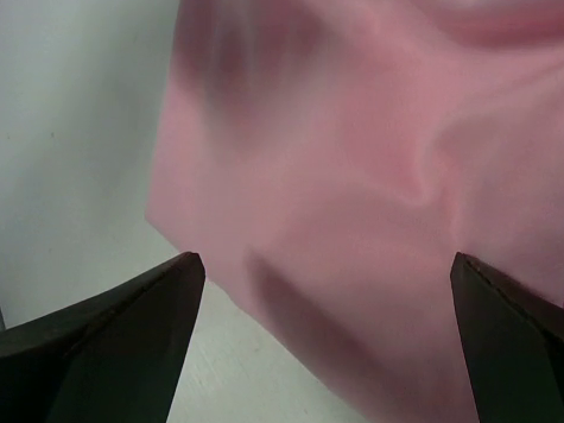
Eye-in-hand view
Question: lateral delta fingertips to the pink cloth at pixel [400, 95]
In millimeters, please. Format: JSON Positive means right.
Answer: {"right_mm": 26}

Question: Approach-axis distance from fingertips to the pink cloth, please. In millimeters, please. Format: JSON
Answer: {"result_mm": 61}

